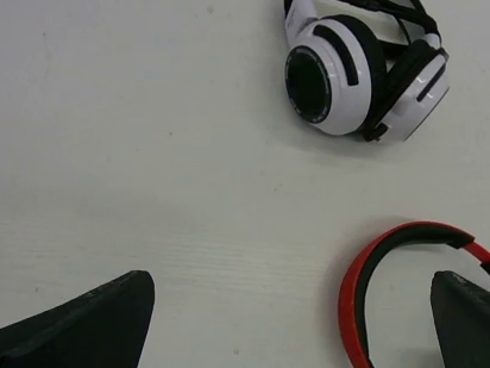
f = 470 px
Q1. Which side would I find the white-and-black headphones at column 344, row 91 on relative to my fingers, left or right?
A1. Hmm, right.

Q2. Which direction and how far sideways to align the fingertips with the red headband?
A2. 10.9 cm to the right or so.

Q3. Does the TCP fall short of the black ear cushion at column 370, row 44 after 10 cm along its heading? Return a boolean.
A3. True

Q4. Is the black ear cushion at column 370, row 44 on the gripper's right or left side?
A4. From what I can see, right.

